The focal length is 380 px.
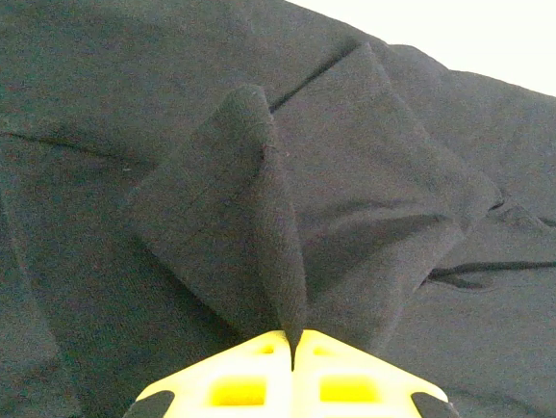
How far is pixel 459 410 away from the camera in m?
0.20

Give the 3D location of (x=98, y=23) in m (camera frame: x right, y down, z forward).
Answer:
(-0.076, -0.078, 0.160)

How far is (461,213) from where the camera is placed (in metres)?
0.21

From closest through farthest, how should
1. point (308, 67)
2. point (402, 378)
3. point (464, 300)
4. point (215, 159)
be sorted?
point (402, 378), point (215, 159), point (308, 67), point (464, 300)

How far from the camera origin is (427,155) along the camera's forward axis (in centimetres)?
20.4

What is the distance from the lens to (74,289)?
0.14 meters

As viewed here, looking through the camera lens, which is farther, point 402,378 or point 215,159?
point 215,159

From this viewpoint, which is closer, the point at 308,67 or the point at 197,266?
the point at 197,266

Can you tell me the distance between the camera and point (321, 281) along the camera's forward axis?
0.545ft

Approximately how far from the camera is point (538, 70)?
25.9cm

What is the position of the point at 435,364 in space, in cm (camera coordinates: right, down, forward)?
(8.8, 8.7, 20.7)

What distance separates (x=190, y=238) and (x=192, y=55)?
3.42 inches

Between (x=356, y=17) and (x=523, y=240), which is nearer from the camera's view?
(x=356, y=17)

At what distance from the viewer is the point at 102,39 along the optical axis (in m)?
0.16

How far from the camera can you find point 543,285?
243 millimetres

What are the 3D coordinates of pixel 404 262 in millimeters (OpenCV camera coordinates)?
(60, 25, 178)

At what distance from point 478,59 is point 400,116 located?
3.53 inches

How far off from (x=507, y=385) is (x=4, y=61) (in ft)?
1.01

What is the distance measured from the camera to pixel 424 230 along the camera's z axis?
0.631 ft

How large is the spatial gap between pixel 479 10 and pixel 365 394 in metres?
0.27

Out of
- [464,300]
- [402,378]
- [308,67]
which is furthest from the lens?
[464,300]

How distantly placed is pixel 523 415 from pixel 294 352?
9.11 inches

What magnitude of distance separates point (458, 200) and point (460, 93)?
66 mm
